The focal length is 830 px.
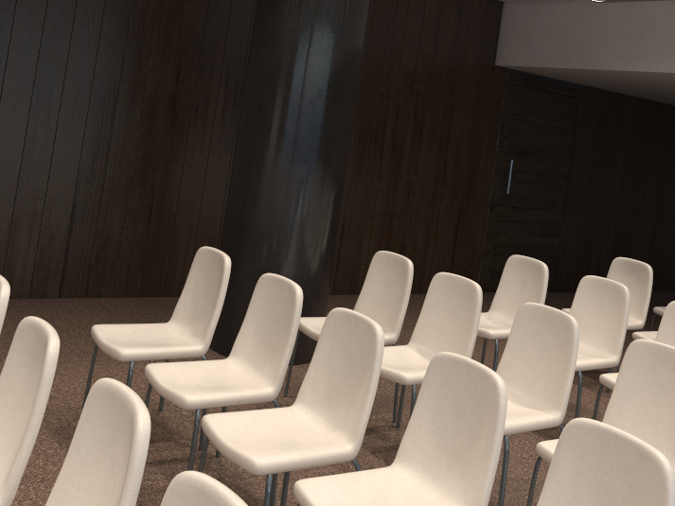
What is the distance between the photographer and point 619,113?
10089mm

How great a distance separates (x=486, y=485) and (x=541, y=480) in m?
1.81

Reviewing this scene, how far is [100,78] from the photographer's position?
6275 millimetres

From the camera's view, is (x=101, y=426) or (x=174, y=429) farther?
(x=174, y=429)

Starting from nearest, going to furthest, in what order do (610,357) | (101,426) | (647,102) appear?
(101,426), (610,357), (647,102)

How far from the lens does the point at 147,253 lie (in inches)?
269

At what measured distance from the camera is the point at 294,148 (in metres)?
5.42

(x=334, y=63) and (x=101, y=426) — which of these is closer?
(x=101, y=426)

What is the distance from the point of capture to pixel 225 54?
6.83 meters

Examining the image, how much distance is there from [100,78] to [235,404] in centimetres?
360

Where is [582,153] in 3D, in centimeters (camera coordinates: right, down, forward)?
(292, -117, 981)

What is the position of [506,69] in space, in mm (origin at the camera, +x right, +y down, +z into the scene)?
(1852, -1975, 8836)

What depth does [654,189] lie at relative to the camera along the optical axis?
1080 cm

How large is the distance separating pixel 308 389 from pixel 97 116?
12.0 ft

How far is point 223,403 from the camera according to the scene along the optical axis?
11.6 feet

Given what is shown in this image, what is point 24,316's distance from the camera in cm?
592

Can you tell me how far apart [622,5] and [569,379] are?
4.77 m

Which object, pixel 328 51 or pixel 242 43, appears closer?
pixel 328 51

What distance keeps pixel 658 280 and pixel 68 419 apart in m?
8.84

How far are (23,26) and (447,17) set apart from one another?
4.18m

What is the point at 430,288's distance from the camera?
15.4 ft

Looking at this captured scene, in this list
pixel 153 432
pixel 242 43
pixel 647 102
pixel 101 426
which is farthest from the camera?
pixel 647 102

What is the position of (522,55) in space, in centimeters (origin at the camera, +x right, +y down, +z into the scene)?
(192, -203, 838)
